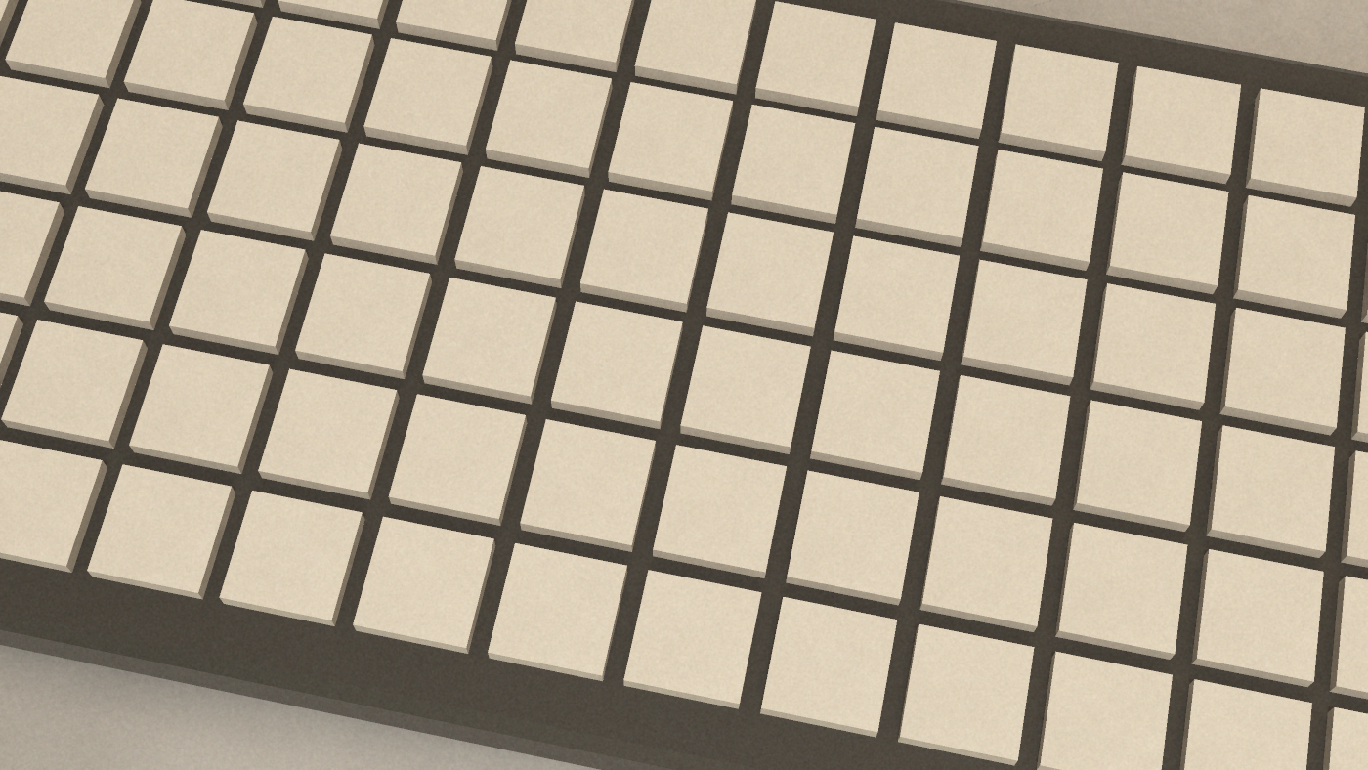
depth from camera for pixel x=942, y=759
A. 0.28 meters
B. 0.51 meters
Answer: A
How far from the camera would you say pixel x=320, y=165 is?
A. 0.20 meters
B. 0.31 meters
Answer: B
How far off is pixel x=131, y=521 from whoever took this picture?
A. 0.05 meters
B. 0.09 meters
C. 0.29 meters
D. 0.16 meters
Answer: C
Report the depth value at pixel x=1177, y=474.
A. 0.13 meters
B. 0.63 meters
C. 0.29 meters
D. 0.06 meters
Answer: C
